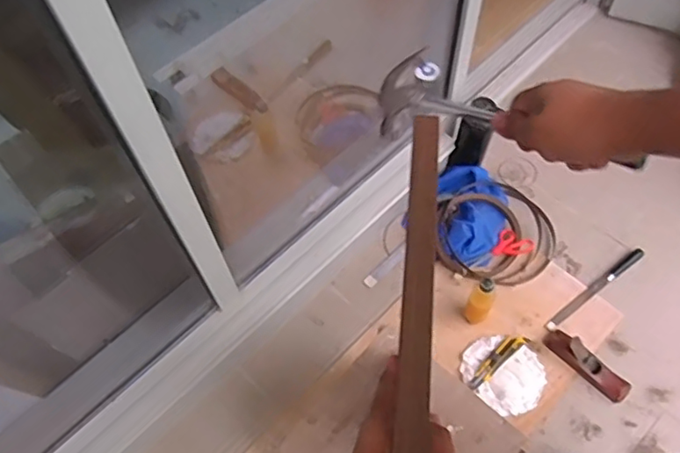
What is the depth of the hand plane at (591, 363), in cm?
133.9
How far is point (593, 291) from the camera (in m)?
1.418
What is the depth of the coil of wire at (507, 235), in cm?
150.5
